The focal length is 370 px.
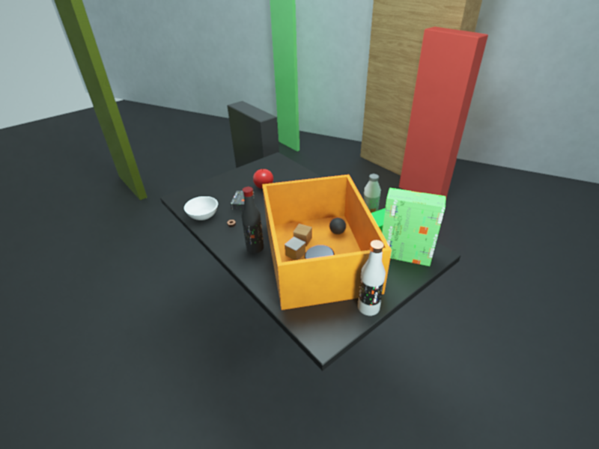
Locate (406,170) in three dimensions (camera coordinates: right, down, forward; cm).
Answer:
(81.1, -41.3, 282.7)

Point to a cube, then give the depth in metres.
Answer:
(295, 248), 1.169 metres

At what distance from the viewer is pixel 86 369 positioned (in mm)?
1761

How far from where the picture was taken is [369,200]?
129.9 cm

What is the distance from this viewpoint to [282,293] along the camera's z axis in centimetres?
100.4

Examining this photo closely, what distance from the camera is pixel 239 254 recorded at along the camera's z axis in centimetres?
122.9

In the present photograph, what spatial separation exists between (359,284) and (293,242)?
266 millimetres

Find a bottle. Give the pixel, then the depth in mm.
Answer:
(372,194), 1279 mm

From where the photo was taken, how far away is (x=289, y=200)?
1.298m

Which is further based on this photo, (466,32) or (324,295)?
(466,32)

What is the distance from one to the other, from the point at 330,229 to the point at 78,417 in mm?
1356

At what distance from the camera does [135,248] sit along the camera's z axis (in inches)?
96.27

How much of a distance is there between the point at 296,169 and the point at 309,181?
423mm

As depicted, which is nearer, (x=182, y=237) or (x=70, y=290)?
(x=70, y=290)

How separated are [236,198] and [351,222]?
460 mm

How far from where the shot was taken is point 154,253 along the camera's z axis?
2.405m

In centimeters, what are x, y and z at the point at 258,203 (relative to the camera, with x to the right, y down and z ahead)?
(-16.1, -8.4, 146.7)

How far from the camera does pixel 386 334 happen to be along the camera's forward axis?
1.873m

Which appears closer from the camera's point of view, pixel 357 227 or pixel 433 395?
pixel 357 227
